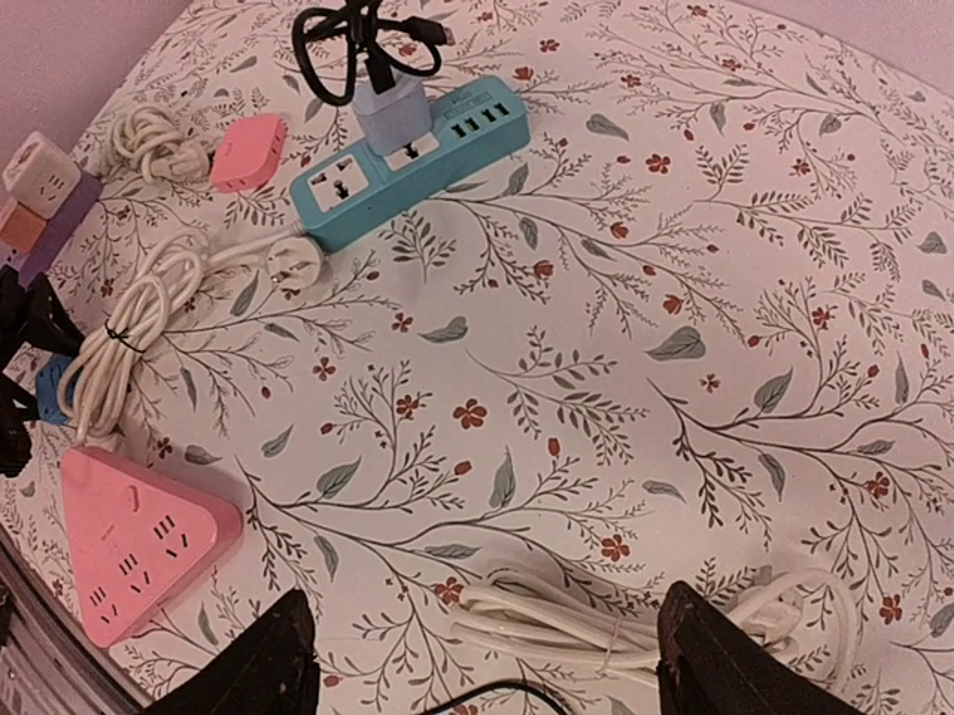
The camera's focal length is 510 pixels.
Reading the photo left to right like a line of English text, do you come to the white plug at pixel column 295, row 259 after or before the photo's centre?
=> Before.
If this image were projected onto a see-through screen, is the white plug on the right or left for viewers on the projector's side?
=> Left.
